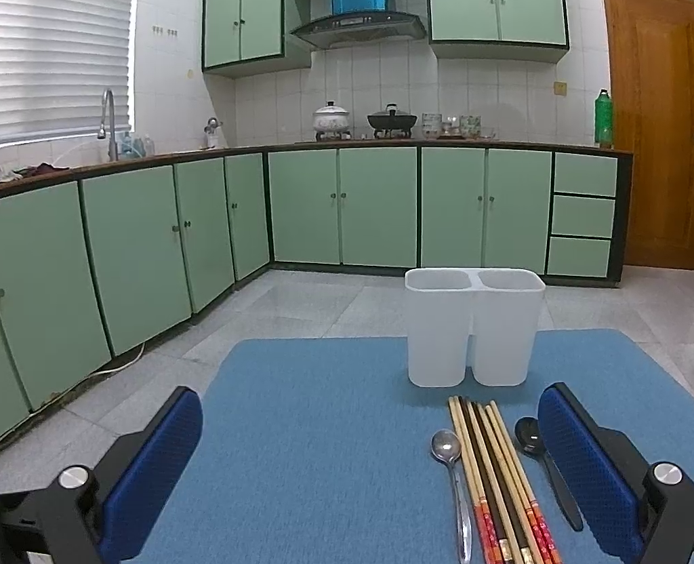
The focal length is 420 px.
depth of the spot at [50, 305]: 3.6 feet
measured distance the blue mat at [317, 485] to the spot at [541, 318]: 5.5 feet
depth of the metal spoon at [454, 485]: 1.0 feet
distance camera to the white two-compartment utensil holder at [474, 326]: 1.4 feet
nearer item, the blue mat at [317, 485] vs the spot at [579, 226]: the blue mat at [317, 485]
extra camera distance the spot at [290, 188] compared to the spot at [541, 318]: 2.2 feet
d(the white two-compartment utensil holder at [474, 326], the metal spoon at [454, 485]): 0.6 feet
